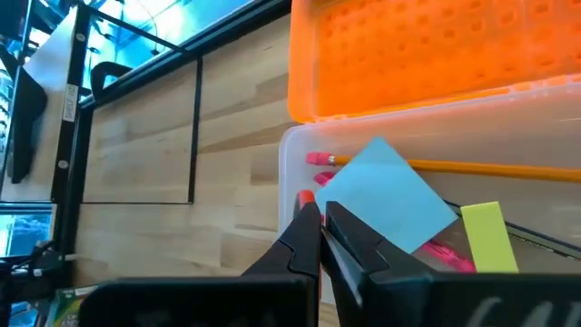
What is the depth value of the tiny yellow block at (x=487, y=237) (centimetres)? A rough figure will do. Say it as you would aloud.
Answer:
Seventeen centimetres
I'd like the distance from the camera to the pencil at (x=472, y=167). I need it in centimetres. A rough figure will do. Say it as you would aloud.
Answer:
Twenty centimetres
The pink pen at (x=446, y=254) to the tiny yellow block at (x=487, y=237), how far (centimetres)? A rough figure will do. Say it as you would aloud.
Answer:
Three centimetres
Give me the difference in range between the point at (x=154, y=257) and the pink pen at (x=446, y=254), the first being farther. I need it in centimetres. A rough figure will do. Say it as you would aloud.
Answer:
Twenty-two centimetres
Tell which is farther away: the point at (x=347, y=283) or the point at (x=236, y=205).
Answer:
The point at (x=236, y=205)
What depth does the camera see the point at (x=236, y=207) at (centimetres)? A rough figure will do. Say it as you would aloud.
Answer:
Thirty-three centimetres
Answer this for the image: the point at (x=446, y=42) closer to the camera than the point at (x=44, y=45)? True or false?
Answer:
True
